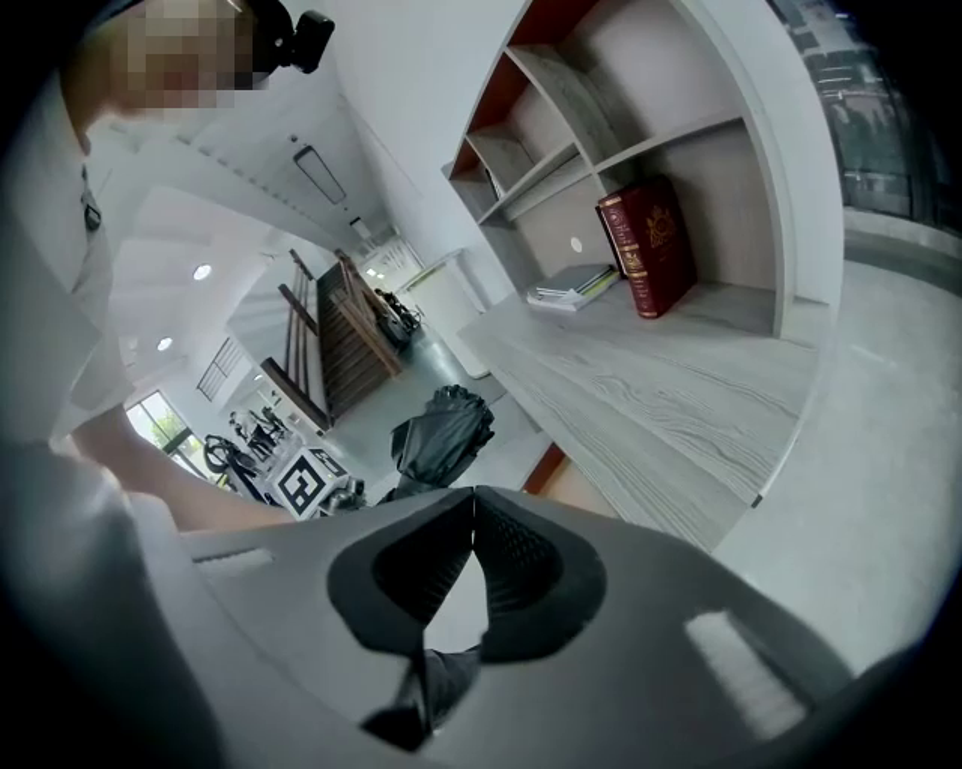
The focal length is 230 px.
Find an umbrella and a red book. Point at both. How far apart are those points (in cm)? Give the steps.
Umbrella: at (436, 445), depth ≈ 25.4 cm
Red book: at (642, 220), depth ≈ 26.7 cm
Difference in the image plane ≈ 45.1 cm
Depth difference = 26.7 - 25.4 = 1.3 cm
Straight-line distance = sqrt(difference in the image plane^2 + depth difference^2) = sqrt(45.1^2 + 1.3^2) = 45.1 cm
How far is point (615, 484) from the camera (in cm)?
19.9
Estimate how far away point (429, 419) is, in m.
0.269
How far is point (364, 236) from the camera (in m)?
3.527
